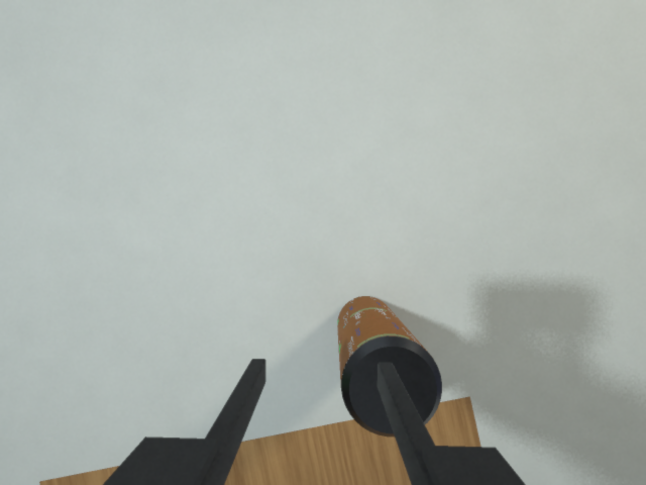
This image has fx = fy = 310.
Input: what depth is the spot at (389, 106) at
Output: I'd say 0.292 m.
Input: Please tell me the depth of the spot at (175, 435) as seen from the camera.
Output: Its depth is about 0.297 m.
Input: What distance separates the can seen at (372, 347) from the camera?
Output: It's 0.159 m away.
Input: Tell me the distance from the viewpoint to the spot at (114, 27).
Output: Somewhere near 0.301 m.
